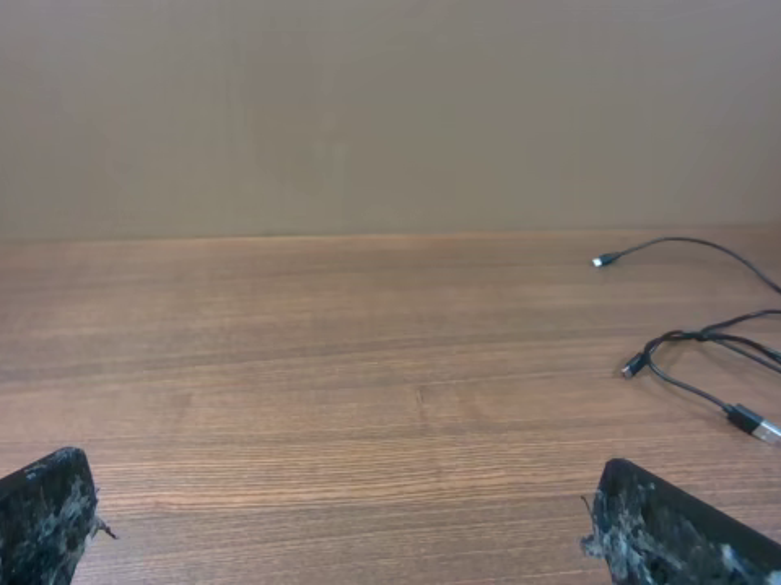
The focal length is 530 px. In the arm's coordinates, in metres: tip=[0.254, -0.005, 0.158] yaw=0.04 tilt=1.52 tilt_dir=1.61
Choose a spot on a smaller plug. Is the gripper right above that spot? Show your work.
Smaller plug: pixel (744, 416)
Spot straight below the gripper: below the image
Offset right in the image ~ 0.257 m
Offset up in the image ~ 0.194 m
Image right, in the arm's axes = (cos(yaw), sin(yaw)) = (cos(0.04), sin(0.04)) = (0.999, 0.040)
Image up, in the arm's axes = (-sin(yaw), cos(yaw)) = (-0.040, 0.999)
Move = offset right * image right + offset up * image up = 0.257 * (0.999, 0.040) + 0.194 * (-0.040, 0.999) = (0.249, 0.204) m
New position = tip + move = (0.254, -0.005) + (0.249, 0.204) = (0.503, 0.199) m
Distance to move = sqrt(0.249**2 + 0.204**2) = 0.322 m
Lined up (within 0.02 m)? 0.322 >= 0.02, so no
